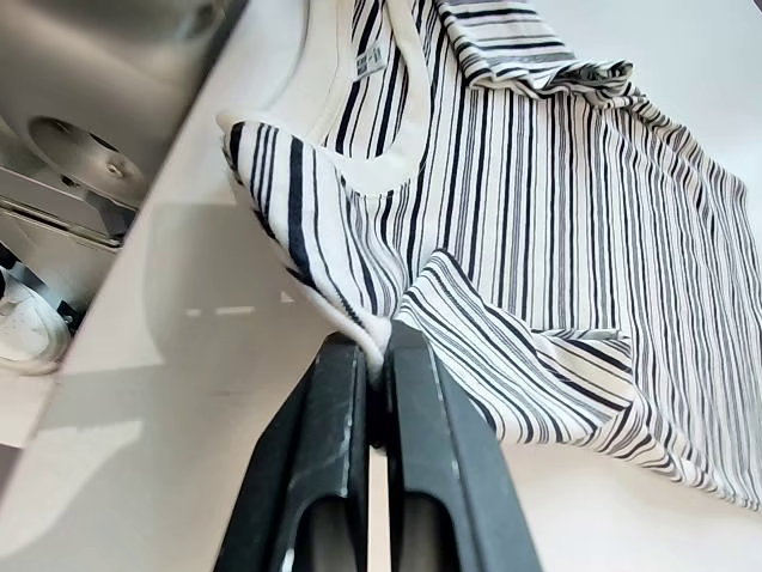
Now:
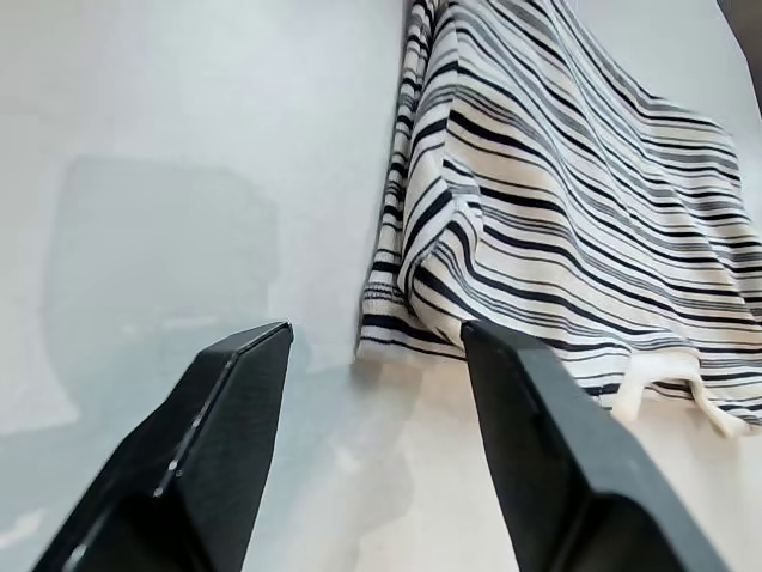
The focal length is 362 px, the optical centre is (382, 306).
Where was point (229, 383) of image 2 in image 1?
on the gripper
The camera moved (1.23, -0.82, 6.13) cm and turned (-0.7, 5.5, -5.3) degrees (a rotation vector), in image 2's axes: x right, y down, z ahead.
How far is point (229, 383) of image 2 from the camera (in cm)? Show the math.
Match in image 1: it moves with the camera, so can't triangulate
Depth by eye ≈ 6.7 cm
